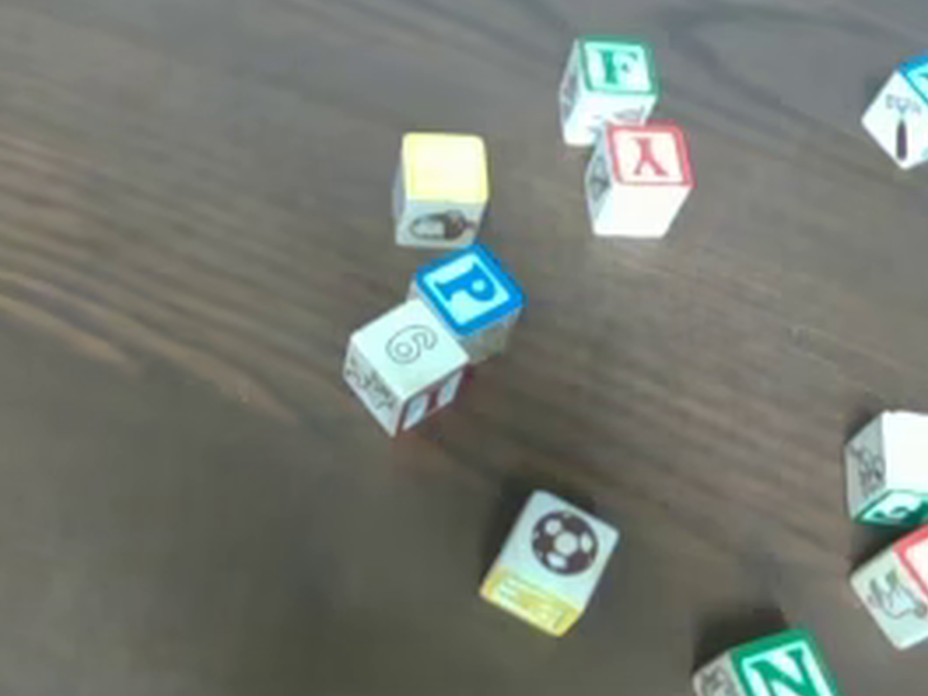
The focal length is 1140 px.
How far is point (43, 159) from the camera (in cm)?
44.1
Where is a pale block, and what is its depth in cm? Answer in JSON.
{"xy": [555, 557], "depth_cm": 35.4}
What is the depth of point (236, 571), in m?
0.375
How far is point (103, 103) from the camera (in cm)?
45.6
